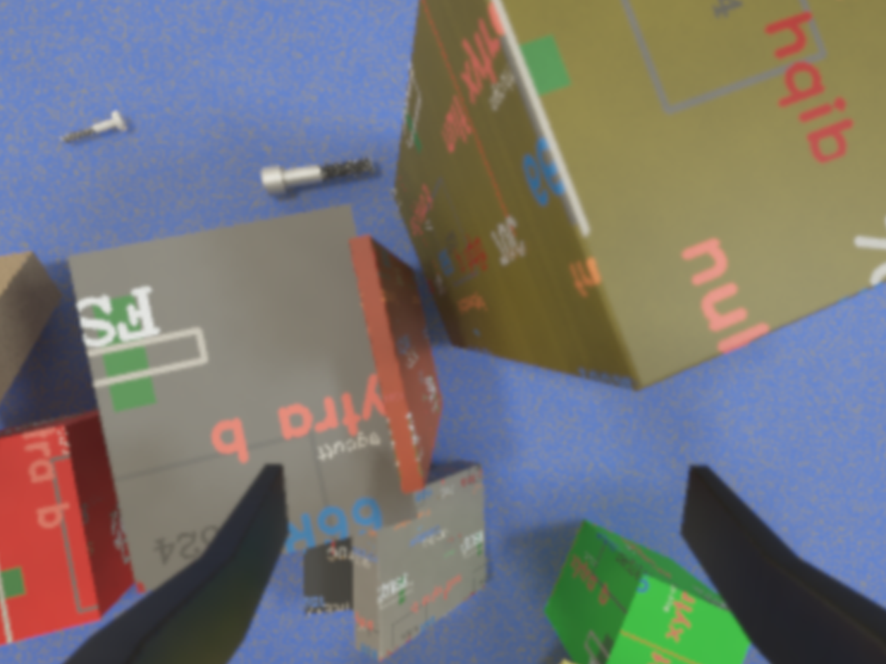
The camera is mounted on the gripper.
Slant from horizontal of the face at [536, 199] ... 90°
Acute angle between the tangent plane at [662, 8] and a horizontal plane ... 0°
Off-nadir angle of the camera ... 7°
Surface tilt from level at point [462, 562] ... 44°
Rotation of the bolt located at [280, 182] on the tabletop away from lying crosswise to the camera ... 12°
